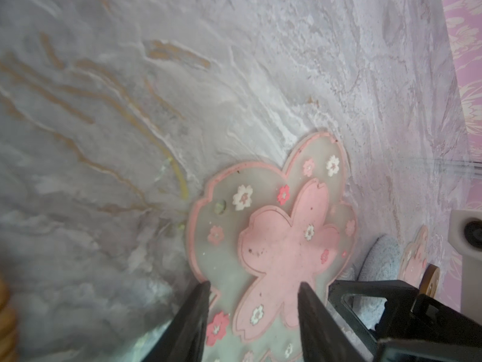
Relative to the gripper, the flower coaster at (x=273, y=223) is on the right.
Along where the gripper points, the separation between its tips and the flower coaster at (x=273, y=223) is 32 mm.
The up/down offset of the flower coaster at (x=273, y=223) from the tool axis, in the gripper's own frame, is 13 mm up.
